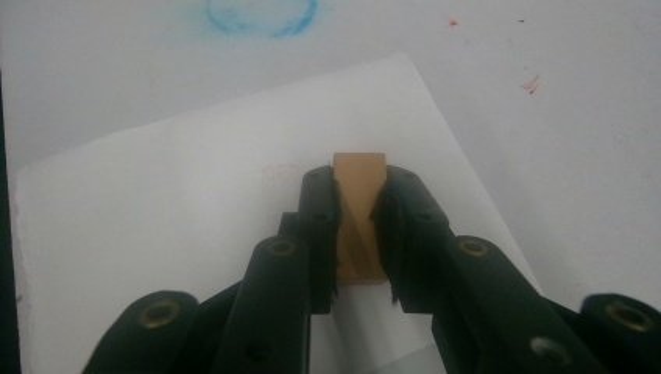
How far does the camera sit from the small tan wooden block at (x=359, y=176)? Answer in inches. 3.9
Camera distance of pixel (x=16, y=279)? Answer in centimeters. 10.4
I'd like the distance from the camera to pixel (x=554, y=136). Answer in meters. 0.129
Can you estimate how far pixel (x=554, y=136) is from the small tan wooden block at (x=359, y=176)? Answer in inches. 3.3
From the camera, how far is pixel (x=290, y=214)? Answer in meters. 0.090
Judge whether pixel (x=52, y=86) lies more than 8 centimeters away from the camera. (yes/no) yes
